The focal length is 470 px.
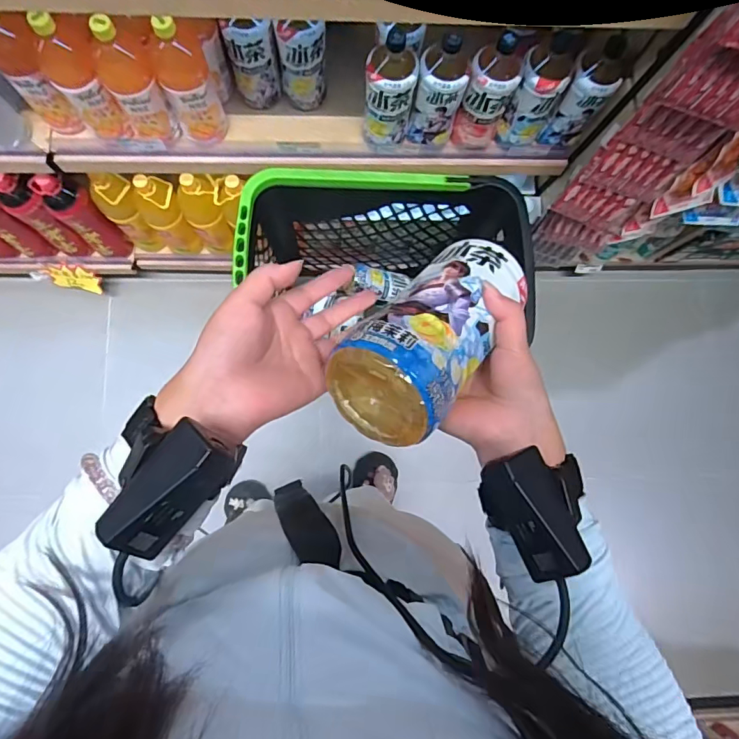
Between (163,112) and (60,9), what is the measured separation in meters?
0.187

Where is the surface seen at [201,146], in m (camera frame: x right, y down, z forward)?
(-0.330, -0.436, 0.919)

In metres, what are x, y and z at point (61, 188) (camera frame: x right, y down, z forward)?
(-0.658, -0.385, 1.001)

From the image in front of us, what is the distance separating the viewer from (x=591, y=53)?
76.3cm

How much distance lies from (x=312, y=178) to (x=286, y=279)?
2.266 feet

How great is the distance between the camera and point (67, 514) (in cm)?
25.6

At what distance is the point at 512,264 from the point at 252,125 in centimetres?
73.3

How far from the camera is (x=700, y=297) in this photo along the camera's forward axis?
158.4cm

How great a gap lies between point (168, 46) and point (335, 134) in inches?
12.21

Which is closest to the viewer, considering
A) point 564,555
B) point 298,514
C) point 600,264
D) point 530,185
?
point 564,555

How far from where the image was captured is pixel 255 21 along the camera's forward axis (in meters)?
0.747

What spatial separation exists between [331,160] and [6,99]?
1.906ft

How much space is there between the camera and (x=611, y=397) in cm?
200.1

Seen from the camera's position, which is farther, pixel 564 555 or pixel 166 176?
pixel 166 176

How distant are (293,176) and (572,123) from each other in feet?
1.746

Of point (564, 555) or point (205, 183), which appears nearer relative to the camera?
point (564, 555)

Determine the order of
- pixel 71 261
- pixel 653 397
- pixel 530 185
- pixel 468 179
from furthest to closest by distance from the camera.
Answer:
pixel 653 397
pixel 71 261
pixel 530 185
pixel 468 179

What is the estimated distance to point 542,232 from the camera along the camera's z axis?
107.2cm

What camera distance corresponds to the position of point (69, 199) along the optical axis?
40.24 inches

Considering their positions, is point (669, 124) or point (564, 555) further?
point (669, 124)

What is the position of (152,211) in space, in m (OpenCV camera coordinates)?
(-0.504, -0.366, 1.090)

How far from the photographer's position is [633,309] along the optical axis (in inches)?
69.26

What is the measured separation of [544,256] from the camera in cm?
121.5
